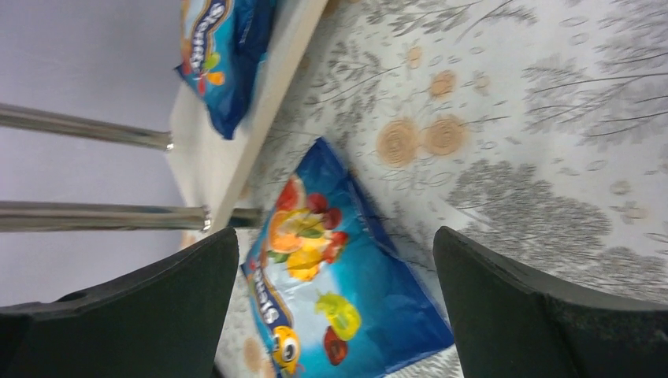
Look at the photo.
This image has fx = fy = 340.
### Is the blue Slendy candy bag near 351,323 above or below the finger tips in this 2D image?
Below.

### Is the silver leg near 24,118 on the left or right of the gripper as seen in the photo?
Left.

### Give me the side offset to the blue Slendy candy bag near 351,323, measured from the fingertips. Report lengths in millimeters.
Right 11 mm.

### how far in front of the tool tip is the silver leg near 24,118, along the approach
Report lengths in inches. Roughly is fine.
8 in.

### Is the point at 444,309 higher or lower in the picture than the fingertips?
Lower.

